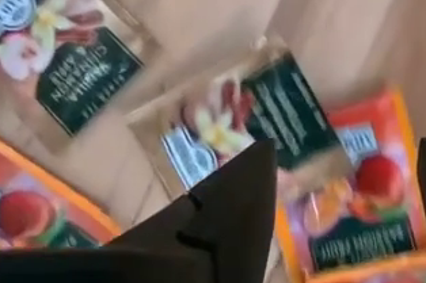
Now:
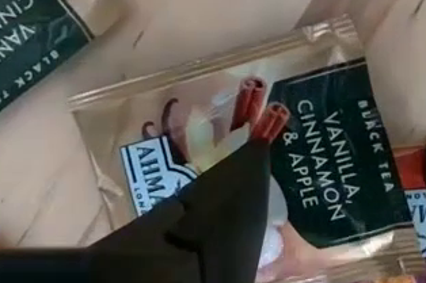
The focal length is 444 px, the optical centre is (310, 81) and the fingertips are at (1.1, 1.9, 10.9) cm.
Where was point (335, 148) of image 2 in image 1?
[286, 110]
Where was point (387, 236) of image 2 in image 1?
[328, 156]
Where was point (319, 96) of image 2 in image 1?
[270, 83]
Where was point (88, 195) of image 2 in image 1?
[145, 168]
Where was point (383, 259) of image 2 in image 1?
[327, 170]
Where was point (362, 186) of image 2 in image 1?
[308, 131]
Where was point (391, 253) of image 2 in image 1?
[332, 166]
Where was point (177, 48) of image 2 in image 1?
[188, 67]
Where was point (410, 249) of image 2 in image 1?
[343, 164]
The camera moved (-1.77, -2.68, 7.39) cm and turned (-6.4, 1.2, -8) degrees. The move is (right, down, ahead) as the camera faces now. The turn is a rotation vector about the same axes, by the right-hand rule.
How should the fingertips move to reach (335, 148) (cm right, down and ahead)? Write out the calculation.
In image 1: (286, 110)
Lens distortion: small
Without the rotation = (286, 110) rotated by (6.4, -1.2, 8) degrees = (276, 56)
Shift in y = 56 - 148 = -92 px
Pixels from centre = 56 - 81 = -25 px
Depth = (focal length * move down - pixels from centre * move ahead) / shift = (444 * (-2.68) - (-25) * 7.39) / (-92) = (-1189.92 - (-184.75)) / (-92) = -1005.17 / (-92) = 10.9 cm
Right of the camera = (x - centre x) * depth / focal length = (335 - 310) * 10.9 / 444 = 0.6 cm
Down from the camera = (y - centre y) * depth / focal length = (148 - 81) * 10.9 / 444 = 1.6 cm
From the fingertips = (right, down, depth) - fingertips = (0.6, 1.6, 10.9) - (1.1, 1.9, 10.9) = (-0.5, -0.3, 0.0) cm
If I closed now, would that point be between the fingertips? yes
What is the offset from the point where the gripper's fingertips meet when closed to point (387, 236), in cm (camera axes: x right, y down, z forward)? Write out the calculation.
In image 1: (328, 156)
Lens distortion: small
Without the rotation = (328, 156) rotated by (6.4, -1.2, 8) degrees = (312, 107)
Shift in y = 107 - 236 = -129 px
Pixels from centre = 107 - 81 = 26 px
Depth = (focal length * move down - pixels from centre * move ahead) / shift = (444 * (-2.68) - 26 * 7.39) / (-129) = (-1189.92 - 192.14) / (-129) = -1382.06 / (-129) = 10.7 cm
Right of the camera = (x - centre x) * depth / focal length = (387 - 310) * 10.7 / 444 = 1.9 cm
Down from the camera = (y - centre y) * depth / focal length = (236 - 81) * 10.7 / 444 = 3.7 cm
From the fingertips = (right, down, depth) - fingertips = (1.9, 3.7, 10.7) - (1.1, 1.9, 10.9) = (0.8, 1.8, -0.2) cm
If I closed now, would that point be between the fingertips? maybe
